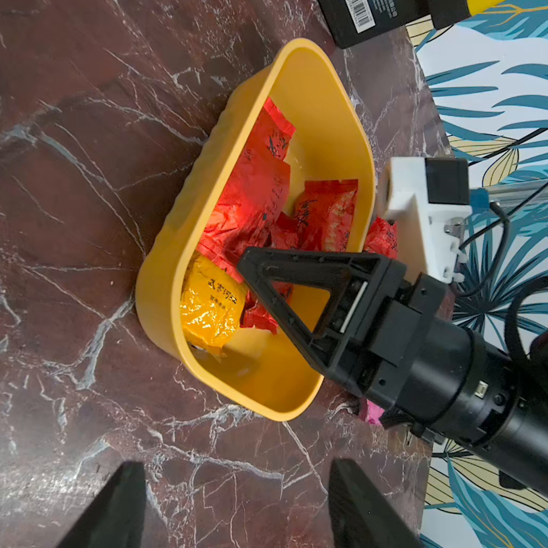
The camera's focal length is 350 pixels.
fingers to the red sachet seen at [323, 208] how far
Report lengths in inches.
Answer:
Around 10.4 in, I'd say.
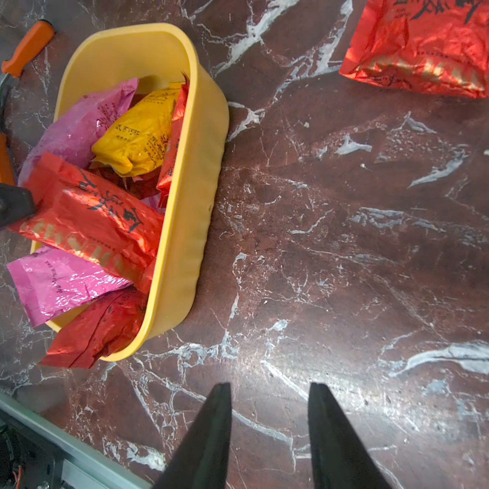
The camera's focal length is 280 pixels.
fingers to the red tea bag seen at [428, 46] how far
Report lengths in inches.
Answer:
Around 7.7 in, I'd say.
